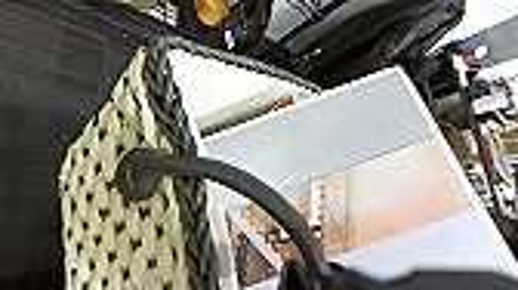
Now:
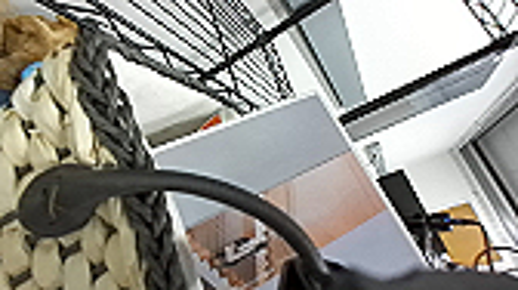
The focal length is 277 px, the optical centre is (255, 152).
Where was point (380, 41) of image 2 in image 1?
out of view
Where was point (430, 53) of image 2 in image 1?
out of view
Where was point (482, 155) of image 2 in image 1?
out of view
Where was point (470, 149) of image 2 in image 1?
out of view
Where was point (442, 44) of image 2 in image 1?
out of view
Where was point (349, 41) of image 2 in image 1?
out of view
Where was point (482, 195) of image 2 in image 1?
out of view
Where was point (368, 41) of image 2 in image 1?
out of view
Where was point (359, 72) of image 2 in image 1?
out of view
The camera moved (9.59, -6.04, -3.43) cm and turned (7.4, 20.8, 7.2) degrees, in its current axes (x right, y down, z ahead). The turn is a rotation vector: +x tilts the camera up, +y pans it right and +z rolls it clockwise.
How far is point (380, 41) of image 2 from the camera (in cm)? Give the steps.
In image 1: out of view, so can't triangulate
Depth ~ 101.9 cm
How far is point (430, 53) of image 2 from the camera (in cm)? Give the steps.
In image 1: out of view, so can't triangulate
Depth ~ 120.1 cm
